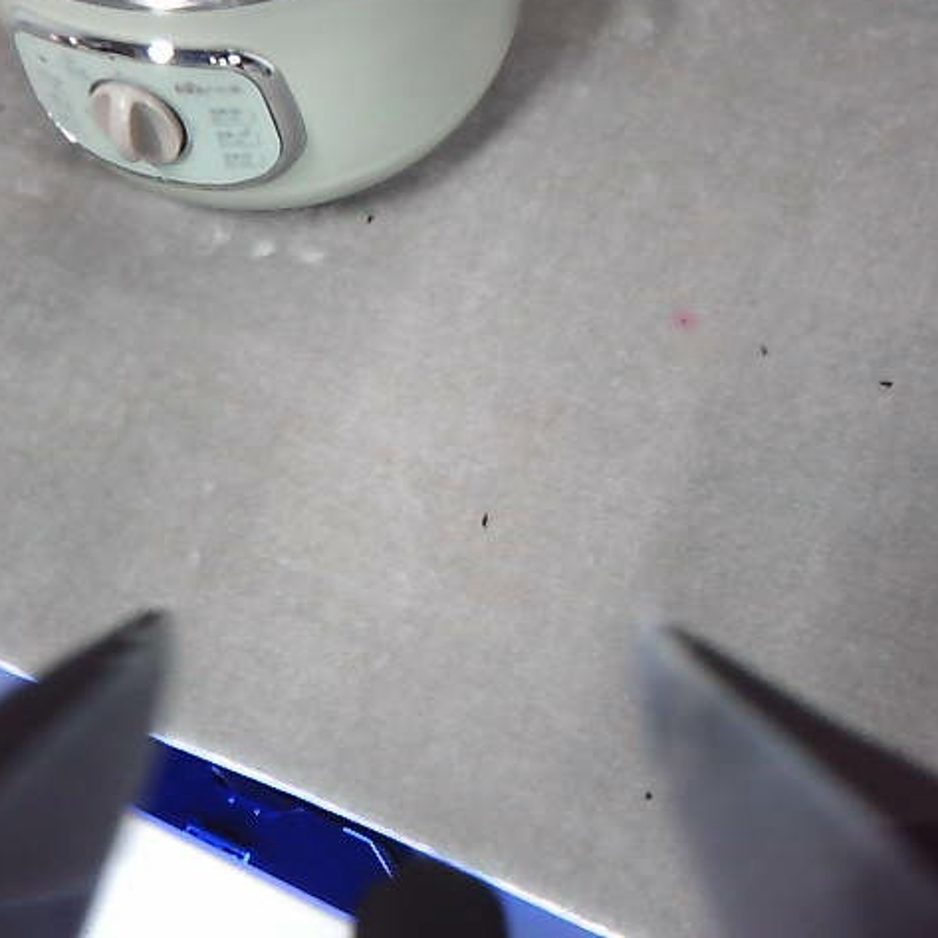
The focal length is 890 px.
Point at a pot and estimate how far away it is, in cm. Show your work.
Pixel: (346, 106)
Endpoints: (36, 98), (480, 98)
Apparent span = 480 - 36 = 444 px
Actual span ~ 19.5 cm
Distance = focal length * actual span / apparent span = 890 * 19.5 / 444 = 39.1 cm
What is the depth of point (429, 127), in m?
0.408
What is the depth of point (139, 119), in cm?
35.6
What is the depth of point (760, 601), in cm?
36.3
